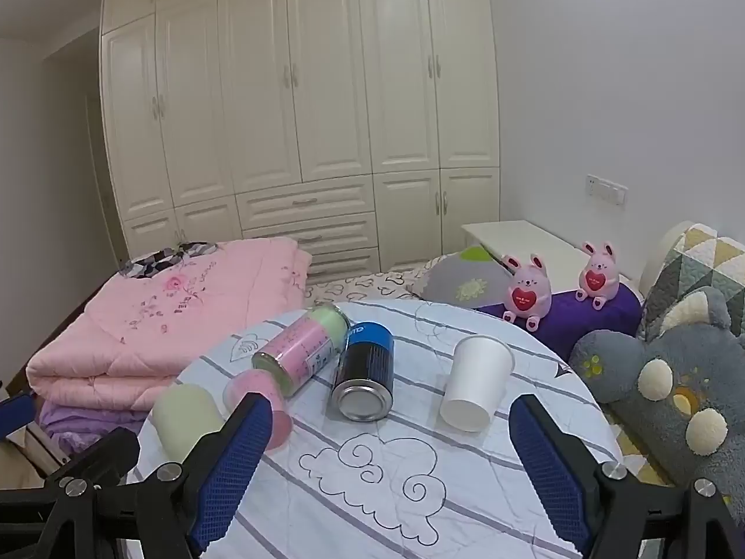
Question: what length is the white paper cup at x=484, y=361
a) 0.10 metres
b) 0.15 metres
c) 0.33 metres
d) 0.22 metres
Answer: a

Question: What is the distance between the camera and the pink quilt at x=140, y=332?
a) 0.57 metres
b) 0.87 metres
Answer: b

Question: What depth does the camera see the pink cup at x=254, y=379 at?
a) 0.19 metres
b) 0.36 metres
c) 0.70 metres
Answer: b

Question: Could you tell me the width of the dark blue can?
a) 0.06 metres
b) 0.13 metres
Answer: a

